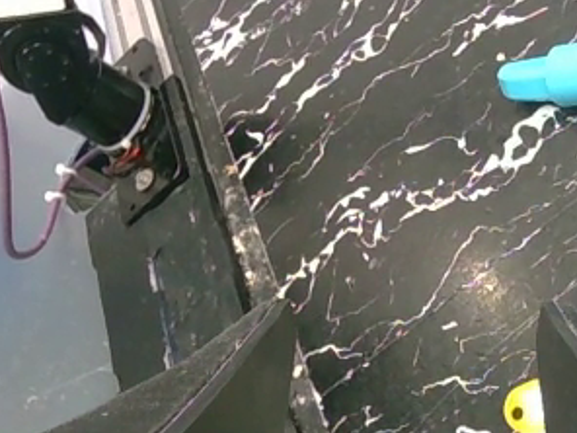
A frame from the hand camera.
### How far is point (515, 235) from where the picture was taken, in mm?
383 millimeters

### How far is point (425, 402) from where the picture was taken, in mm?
382 millimeters

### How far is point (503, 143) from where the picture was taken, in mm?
412 millimeters

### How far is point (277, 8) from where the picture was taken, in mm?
619 millimeters

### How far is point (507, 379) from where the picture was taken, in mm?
355 millimeters

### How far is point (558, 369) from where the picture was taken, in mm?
123 millimeters

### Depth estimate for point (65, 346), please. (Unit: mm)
629 millimeters

